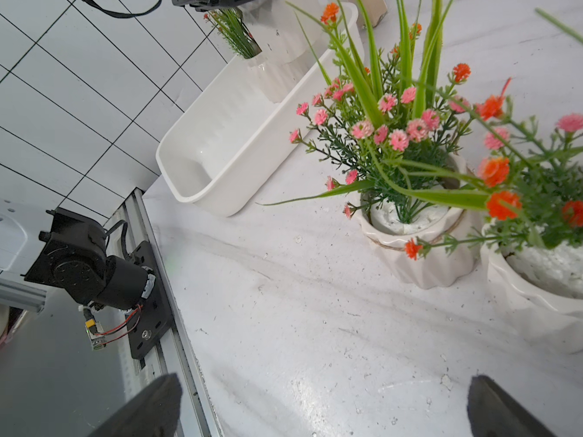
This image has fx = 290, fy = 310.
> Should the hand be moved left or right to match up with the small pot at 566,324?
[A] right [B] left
[A]
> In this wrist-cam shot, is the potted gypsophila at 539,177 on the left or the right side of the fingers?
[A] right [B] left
[A]
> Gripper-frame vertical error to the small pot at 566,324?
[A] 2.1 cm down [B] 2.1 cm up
[A]
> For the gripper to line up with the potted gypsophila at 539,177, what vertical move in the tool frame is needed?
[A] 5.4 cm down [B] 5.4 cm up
[B]
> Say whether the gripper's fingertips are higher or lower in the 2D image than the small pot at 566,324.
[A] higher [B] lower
[B]
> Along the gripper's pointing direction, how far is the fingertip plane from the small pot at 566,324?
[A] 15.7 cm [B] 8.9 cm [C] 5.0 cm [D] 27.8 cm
[C]
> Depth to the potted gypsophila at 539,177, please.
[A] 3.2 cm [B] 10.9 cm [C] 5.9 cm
[B]
